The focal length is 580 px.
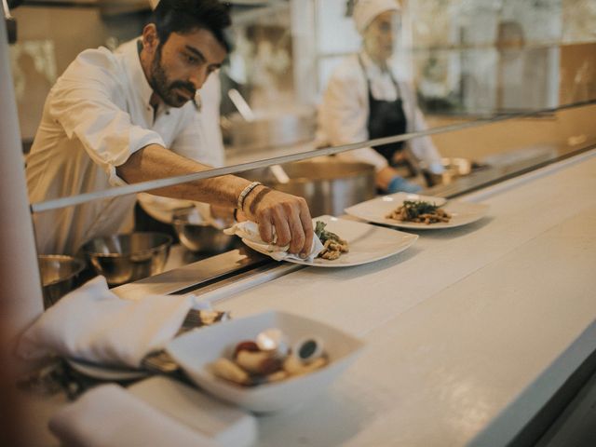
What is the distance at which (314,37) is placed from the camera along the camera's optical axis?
11.8 ft

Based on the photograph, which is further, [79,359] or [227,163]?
[227,163]

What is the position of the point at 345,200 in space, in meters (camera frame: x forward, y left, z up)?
(1.58, -0.13, 0.06)

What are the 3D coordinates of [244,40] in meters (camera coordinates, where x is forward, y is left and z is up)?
(3.53, 0.33, 1.11)

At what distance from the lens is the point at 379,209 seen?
1.31m

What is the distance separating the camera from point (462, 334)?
758 mm

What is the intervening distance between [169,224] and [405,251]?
101 cm

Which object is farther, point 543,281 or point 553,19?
point 553,19

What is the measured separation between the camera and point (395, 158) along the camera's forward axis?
2492mm

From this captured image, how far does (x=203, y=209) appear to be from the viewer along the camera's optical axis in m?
1.56

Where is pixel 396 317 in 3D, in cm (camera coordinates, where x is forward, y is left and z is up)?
(82, -14, -13)

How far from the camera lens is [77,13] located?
2547mm

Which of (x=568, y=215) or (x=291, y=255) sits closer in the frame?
(x=291, y=255)

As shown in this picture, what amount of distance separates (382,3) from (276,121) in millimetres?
1516

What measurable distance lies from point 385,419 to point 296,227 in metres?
0.42

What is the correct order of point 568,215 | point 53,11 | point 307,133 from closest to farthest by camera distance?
1. point 568,215
2. point 53,11
3. point 307,133

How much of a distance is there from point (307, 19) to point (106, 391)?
3.47 m

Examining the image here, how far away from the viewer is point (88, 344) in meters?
0.65

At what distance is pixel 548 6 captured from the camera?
261cm

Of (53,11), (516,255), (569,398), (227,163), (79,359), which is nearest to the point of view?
(79,359)

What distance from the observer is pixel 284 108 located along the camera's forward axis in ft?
12.6

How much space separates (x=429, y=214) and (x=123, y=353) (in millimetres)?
774

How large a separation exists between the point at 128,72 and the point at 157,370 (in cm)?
81
